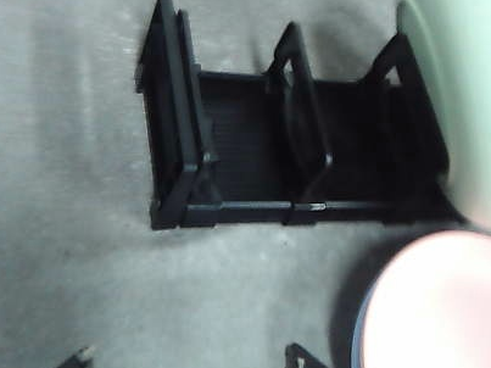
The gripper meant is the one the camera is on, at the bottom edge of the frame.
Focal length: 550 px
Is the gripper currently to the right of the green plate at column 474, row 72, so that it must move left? no
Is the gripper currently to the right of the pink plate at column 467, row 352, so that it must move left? no
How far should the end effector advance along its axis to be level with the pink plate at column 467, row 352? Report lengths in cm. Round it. 22
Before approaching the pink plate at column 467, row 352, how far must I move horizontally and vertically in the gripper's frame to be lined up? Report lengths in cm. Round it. 19 to the right, 14 down
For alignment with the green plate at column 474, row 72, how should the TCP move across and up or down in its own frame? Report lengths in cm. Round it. 14 to the right, 5 up
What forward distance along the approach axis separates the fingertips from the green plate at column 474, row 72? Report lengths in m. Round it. 0.18
